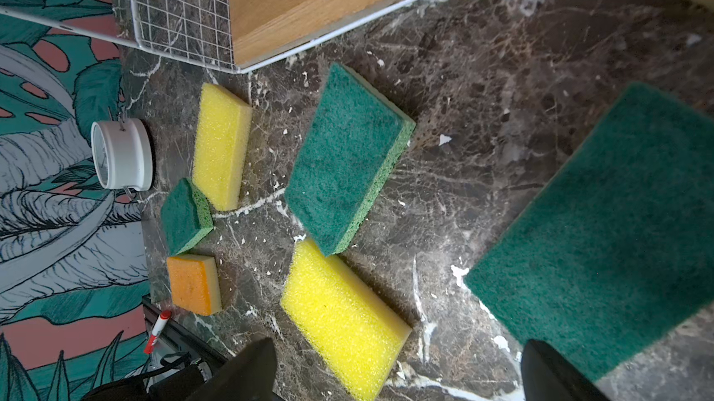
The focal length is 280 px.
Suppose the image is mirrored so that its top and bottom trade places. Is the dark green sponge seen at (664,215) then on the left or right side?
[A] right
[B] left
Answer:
A
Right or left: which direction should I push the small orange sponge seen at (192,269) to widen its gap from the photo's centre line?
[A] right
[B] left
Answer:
B
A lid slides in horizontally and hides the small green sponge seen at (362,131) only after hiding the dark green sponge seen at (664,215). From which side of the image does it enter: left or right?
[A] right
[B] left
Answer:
A
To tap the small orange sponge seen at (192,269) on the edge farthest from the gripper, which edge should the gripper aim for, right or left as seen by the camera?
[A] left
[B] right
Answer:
A
